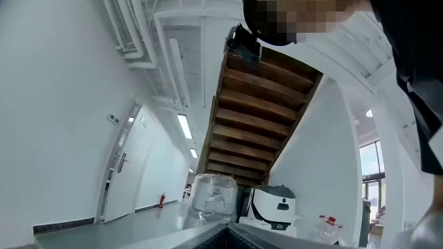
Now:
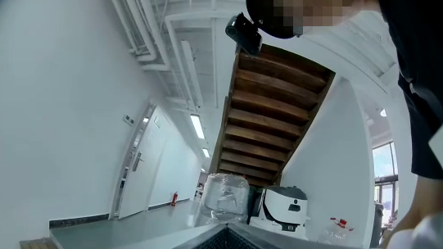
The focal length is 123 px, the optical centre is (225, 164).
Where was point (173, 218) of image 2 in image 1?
[161, 220]
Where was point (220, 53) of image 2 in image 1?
[208, 52]
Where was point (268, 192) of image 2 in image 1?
[257, 191]
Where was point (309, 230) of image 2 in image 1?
[300, 229]
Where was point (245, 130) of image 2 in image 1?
[232, 130]
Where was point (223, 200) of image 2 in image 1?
[211, 200]
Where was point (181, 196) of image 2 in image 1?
[168, 197]
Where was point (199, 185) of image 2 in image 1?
[187, 186]
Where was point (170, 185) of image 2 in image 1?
[157, 187]
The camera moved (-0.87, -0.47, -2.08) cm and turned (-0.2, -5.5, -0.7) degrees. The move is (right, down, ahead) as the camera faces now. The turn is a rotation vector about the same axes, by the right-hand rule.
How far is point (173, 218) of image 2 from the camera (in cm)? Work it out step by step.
Match in image 1: (161, 220)
Lens distortion: too large to triangulate
Estimated depth ≈ 252.5 cm
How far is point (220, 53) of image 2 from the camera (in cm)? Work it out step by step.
Match in image 1: (208, 52)
Lens distortion: too large to triangulate
Estimated depth ≈ 115.3 cm
